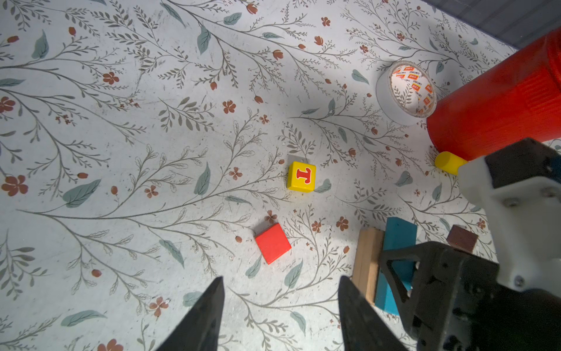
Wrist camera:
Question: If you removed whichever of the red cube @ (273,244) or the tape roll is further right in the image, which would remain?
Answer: the red cube

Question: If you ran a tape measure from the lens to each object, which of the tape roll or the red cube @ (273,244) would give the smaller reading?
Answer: the red cube

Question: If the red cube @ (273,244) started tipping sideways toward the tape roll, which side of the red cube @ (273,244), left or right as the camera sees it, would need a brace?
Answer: right

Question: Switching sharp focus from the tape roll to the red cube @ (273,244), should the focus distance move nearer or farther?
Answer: nearer

